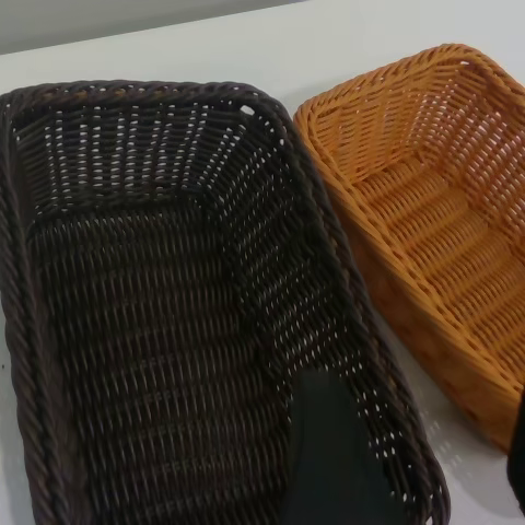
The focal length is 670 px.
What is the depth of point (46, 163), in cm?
44.2
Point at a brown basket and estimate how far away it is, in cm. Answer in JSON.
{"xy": [438, 208], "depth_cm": 56.0}
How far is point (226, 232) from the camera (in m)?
0.50
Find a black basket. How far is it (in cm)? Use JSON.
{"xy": [186, 318], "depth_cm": 45.9}
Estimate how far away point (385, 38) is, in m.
0.68
